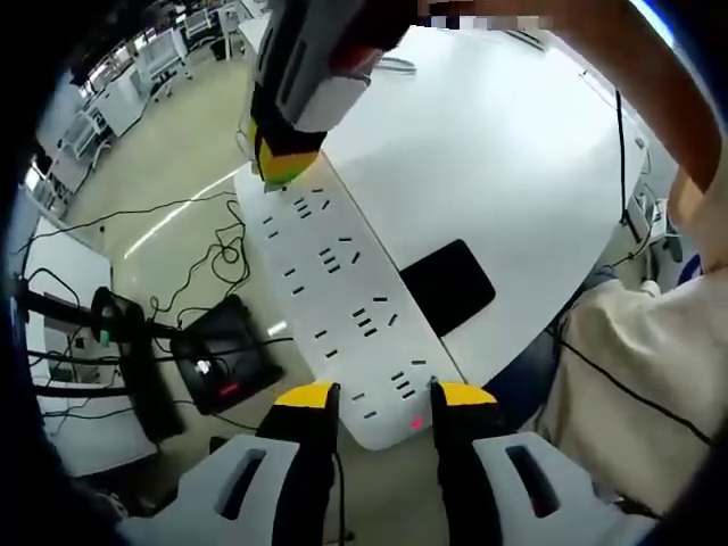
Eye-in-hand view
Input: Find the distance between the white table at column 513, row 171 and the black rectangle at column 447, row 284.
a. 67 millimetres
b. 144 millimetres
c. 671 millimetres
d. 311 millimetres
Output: b
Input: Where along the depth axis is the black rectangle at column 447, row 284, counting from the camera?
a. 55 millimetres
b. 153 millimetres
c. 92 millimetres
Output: b
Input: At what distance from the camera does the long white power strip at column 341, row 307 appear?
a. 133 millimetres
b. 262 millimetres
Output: a
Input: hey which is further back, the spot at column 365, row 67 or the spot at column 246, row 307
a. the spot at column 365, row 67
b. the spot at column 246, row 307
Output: b
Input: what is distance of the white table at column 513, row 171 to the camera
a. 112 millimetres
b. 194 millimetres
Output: b
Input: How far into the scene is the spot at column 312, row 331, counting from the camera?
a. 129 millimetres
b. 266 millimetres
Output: a
